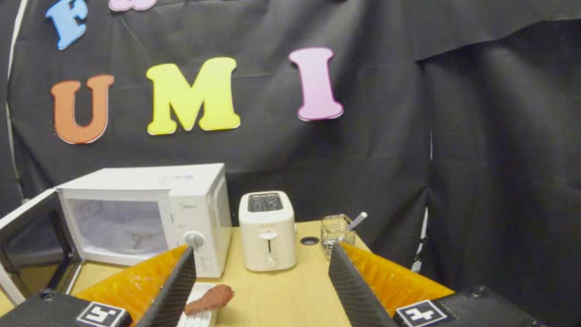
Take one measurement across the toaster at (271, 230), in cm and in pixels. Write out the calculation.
True span ≈ 13.0 cm
Opposite edges: (240, 234), (296, 228)
Apparent span = √((296 - 240)² + (234 - 228)²) = 56 px
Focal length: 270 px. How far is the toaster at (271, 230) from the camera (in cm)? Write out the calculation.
Depth = focal length · true span / apparent span = 270 · 13.0 / 56 = 62.7 cm
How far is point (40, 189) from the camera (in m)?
0.983
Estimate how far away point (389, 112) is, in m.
0.935
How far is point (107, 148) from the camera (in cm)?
98.6
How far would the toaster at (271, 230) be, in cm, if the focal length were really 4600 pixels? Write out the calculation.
Depth = focal length · true span / apparent span = 4600 · 13.0 / 56 = 1067.9 cm
